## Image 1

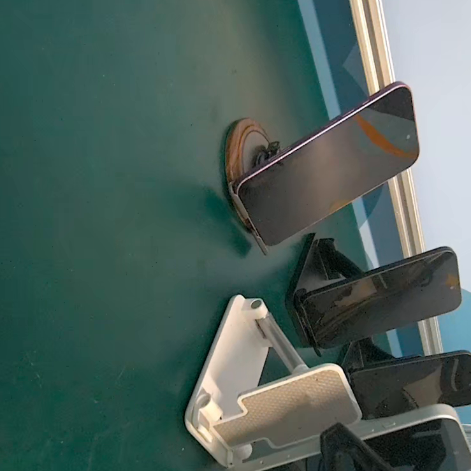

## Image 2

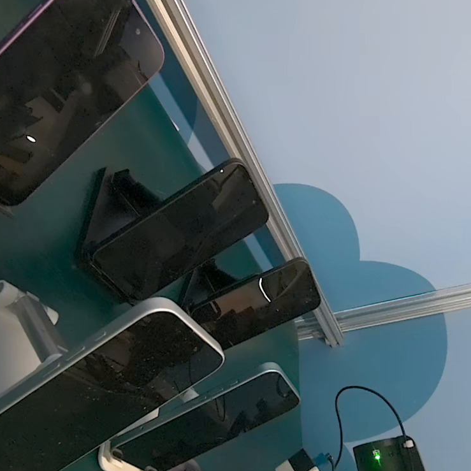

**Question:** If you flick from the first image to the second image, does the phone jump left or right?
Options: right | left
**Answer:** left

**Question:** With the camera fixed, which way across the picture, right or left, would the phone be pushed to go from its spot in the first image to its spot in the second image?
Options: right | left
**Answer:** left

